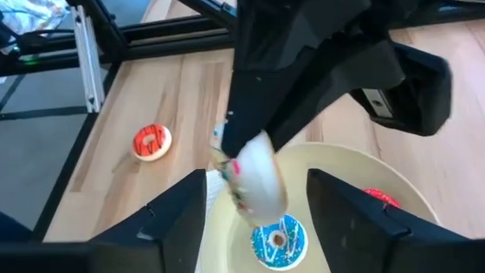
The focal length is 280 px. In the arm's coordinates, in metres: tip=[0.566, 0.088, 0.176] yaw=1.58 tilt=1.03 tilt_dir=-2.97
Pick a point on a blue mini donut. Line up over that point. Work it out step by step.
Blue mini donut: at (281, 257)
Going straight down, the gripper lands at: (263, 186)
Error right in the image ≈ -0.013 m (measured parallel to the ground, though from here the point appears right of the landing spot)
Error up in the image ≈ 0.012 m (measured parallel to the ground, though from here the point appears below the landing spot)
Image right, in the arm's axes = (cos(yaw), sin(yaw)) = (cos(1.58), sin(1.58)) = (-0.009, 1.000)
Image up, in the arm's axes = (-sin(yaw), cos(yaw)) = (-1.000, -0.009)
Move = error right × image right + error up × image up = -0.013 × (-0.009, 1.000) + 0.012 × (-1.000, -0.009) = (-0.012, -0.013) m
Target = tip + move = (0.566, 0.088) + (-0.012, -0.013) = (0.554, 0.075) m
Distance to move = √((-0.012)² + (-0.013)²) = 0.018 m
Lined up before the move (within 0.02 m)? 0.018 < 0.02, so yes
